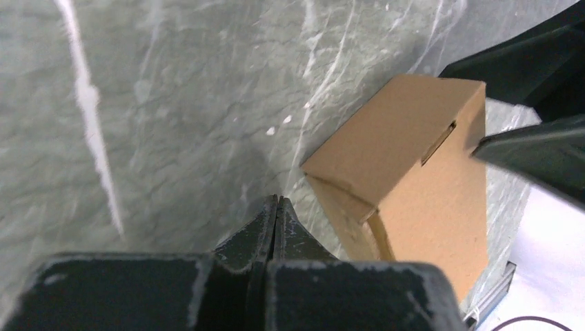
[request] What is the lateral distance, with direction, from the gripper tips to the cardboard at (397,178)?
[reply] 2.0 in to the right or so.
